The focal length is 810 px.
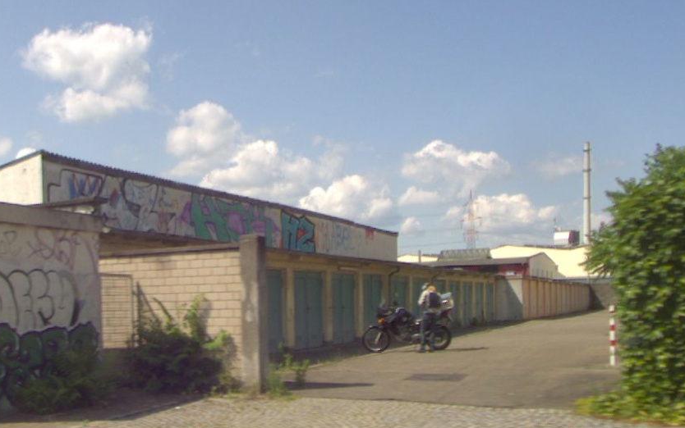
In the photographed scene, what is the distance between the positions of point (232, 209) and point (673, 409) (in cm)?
2016

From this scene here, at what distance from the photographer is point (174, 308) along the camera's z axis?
12.5 meters

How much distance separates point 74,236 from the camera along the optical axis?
11.3 m

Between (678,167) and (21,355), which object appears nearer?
(21,355)

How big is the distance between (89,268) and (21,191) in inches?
350

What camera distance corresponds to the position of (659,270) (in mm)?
9941

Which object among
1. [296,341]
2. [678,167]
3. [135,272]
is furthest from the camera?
[678,167]

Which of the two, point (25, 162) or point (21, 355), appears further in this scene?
point (25, 162)

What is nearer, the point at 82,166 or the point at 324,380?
the point at 324,380

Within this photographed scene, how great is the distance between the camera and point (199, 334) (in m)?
12.3

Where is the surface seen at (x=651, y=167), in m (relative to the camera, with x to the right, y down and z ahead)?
(9.72, -1.27, 28.92)

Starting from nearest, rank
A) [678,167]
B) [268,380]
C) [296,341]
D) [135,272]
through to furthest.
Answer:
[268,380]
[135,272]
[296,341]
[678,167]

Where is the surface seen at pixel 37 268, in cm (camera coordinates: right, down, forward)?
(-415, 67, 1053)

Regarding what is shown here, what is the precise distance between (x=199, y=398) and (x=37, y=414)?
8.22 feet

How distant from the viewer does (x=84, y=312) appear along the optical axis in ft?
37.3

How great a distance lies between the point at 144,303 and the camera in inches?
499

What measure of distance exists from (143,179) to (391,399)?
1395 cm

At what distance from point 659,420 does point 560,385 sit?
2.90m

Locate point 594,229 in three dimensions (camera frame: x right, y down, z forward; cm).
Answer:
(813, 64, 2904)

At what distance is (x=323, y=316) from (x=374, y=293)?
15.6 ft

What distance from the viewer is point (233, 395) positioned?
11.5 meters

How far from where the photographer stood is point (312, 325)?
2234cm

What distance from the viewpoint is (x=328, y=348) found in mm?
21865
